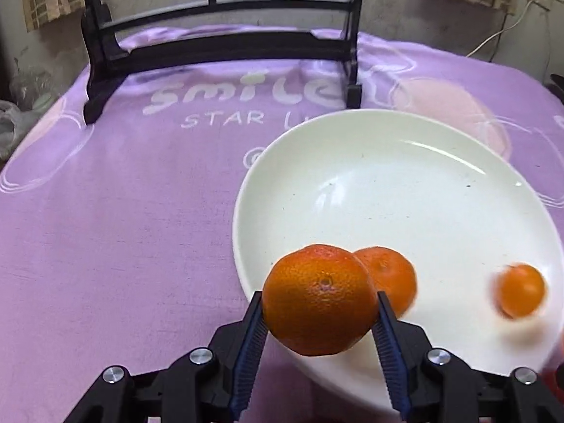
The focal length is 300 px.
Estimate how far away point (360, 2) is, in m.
0.267
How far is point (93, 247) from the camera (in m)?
0.188
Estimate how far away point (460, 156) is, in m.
0.261
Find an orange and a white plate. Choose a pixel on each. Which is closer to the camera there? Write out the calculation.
Orange: at (319, 298), depth ≈ 9.6 cm
White plate: at (351, 179), depth ≈ 24.4 cm
Comparison: 9.6 < 24.4
Closer to the camera: orange
